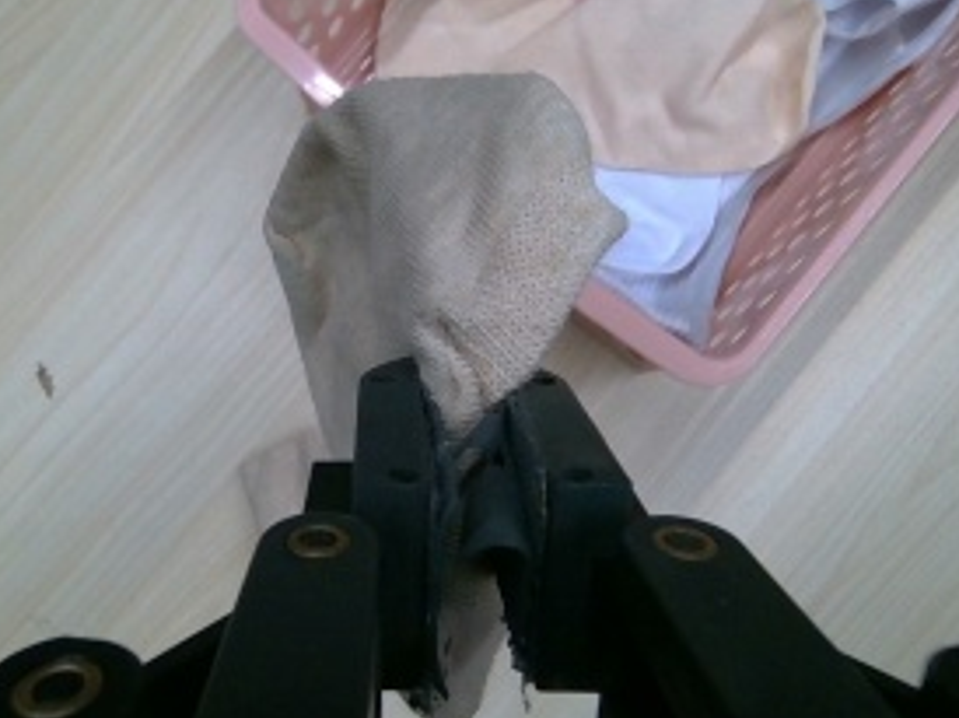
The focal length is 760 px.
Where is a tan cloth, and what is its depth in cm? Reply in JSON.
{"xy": [677, 57], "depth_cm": 29.6}
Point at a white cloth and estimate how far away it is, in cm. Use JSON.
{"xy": [894, 5], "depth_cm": 28.0}
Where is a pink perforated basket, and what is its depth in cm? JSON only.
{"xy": [306, 5], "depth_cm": 28.7}
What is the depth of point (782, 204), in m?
0.314
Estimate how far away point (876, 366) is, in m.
0.316
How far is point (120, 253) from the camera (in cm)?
33.7
